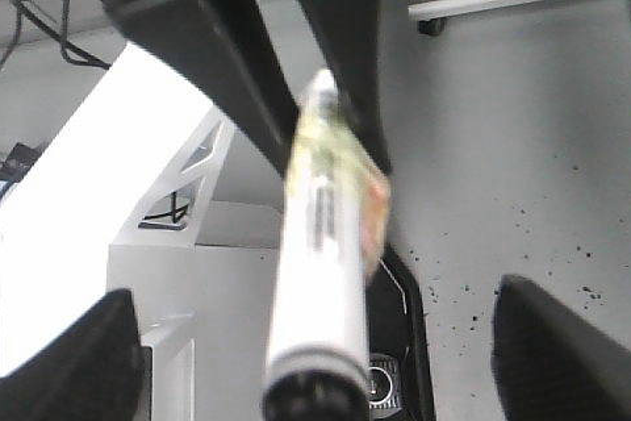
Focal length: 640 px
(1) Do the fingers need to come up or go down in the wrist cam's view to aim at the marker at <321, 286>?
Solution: up
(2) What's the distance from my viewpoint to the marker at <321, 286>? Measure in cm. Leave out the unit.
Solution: 9.6
